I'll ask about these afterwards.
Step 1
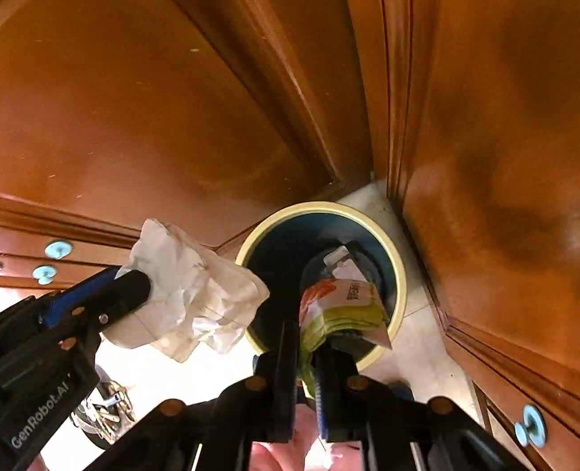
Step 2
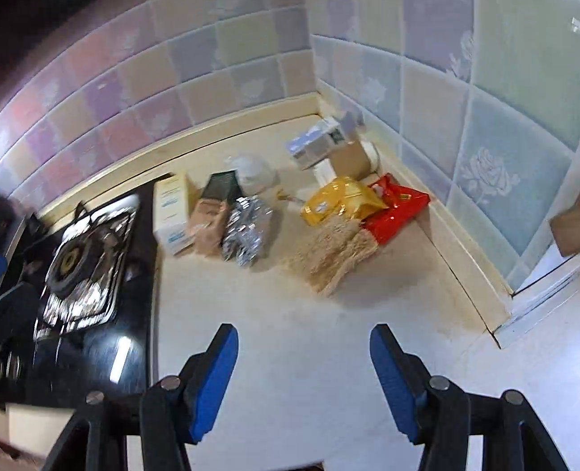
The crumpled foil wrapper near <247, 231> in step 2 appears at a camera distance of 27.9 cm.
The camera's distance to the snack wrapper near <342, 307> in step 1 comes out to 11.0 cm.
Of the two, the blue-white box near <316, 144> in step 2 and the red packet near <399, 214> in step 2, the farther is the blue-white box.
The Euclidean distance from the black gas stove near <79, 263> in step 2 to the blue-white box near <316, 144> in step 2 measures 38.8 cm.
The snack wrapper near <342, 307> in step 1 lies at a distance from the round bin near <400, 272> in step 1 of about 23.1 cm.
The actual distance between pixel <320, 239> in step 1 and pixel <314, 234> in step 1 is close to 3.6 cm.
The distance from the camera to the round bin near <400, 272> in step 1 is 31.1 cm.
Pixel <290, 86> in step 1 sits 21.8 cm from the camera.
